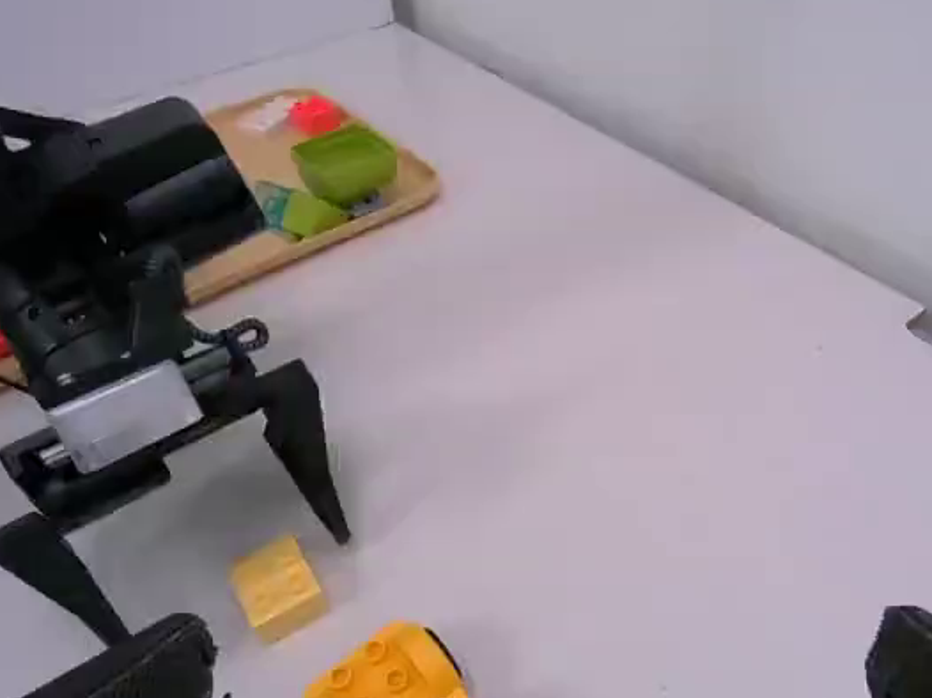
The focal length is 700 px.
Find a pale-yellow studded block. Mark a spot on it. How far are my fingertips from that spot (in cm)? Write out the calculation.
Where the fingertips would meet: at (545, 649), depth ≈ 9.5 cm
Pale-yellow studded block: at (277, 589), depth ≈ 30.6 cm
Ahead = object depth - fingertip depth = 30.6 - 9.5 = 21.1 cm
Right of the fingertips ≈ -11.7 cm
Down from the fingertips ≈ 5.1 cm
Straight-line distance = √(ahead² + right² + down²) = √(21.1² + (-11.7)² + 5.1²) = 24.7 cm
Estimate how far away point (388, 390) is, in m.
0.418
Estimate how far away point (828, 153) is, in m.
0.495
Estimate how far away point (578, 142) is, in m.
0.631
